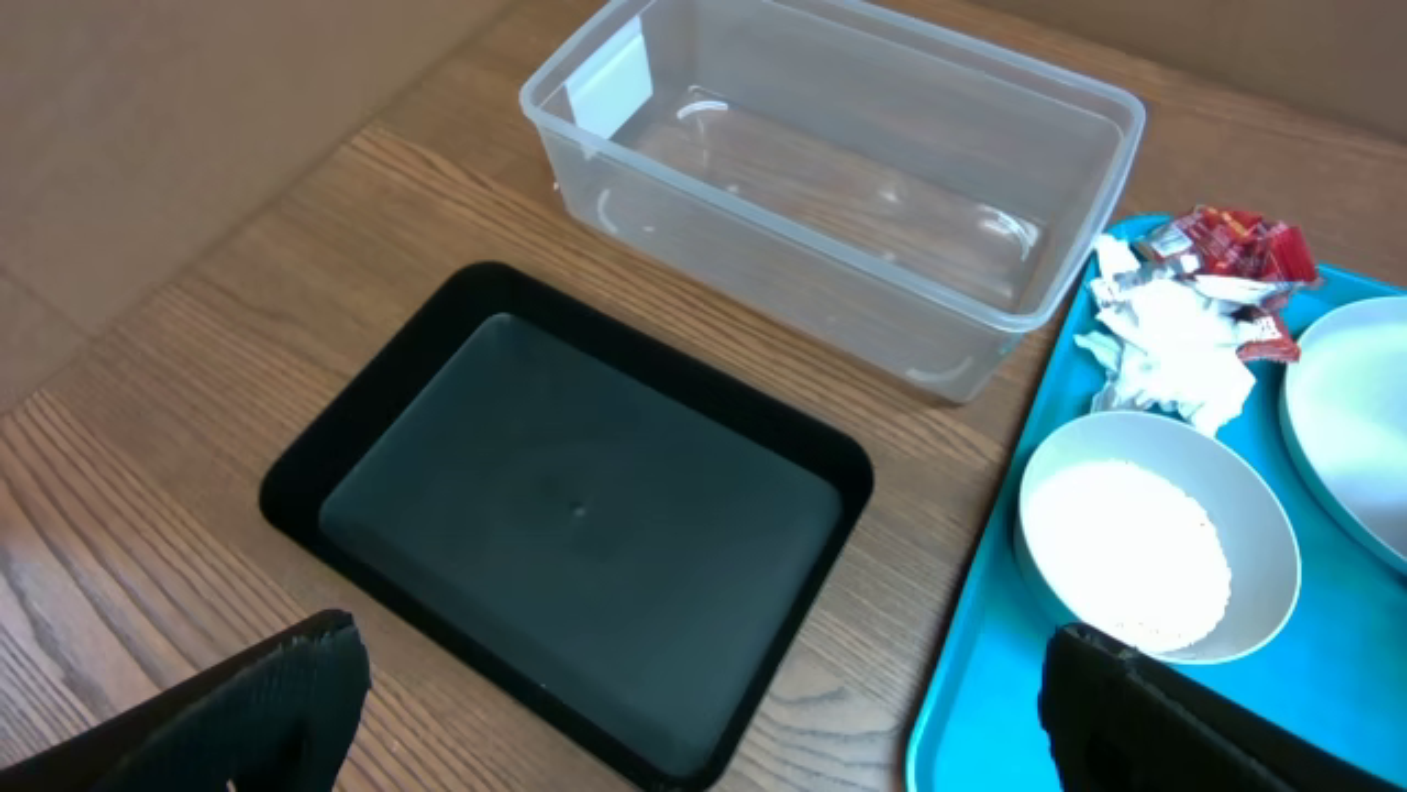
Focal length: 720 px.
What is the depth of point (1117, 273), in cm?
41.9
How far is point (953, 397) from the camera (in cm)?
40.9
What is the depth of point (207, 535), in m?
0.392
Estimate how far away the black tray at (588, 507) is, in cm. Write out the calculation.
True size ≈ 27.1 cm
Opposite edges: (340, 395), (792, 636)
Size in the image = √((792 - 340)² + (636 - 395)²) = 512 px
Distance = focal length × true size / size in the image = 720 × 27.1 / 512 = 38.1 cm
